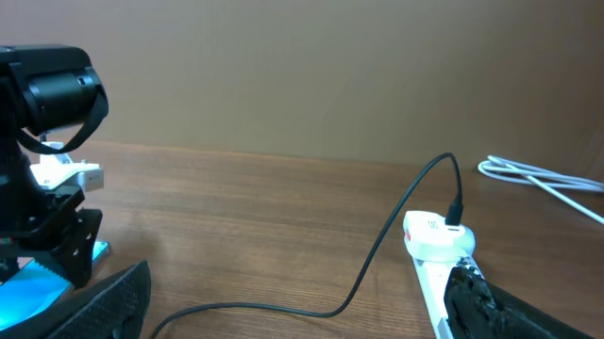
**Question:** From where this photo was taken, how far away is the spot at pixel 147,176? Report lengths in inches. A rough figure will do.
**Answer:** Approximately 21 inches.

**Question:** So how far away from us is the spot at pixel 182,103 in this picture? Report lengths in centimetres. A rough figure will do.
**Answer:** Approximately 61 centimetres.

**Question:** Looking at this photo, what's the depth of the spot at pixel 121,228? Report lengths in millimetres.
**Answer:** Approximately 400 millimetres.

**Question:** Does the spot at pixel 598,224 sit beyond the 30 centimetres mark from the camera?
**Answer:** Yes.

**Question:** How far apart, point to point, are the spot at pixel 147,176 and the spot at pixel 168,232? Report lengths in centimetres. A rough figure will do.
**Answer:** Approximately 18 centimetres.

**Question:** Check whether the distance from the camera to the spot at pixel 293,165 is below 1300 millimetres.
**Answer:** Yes.

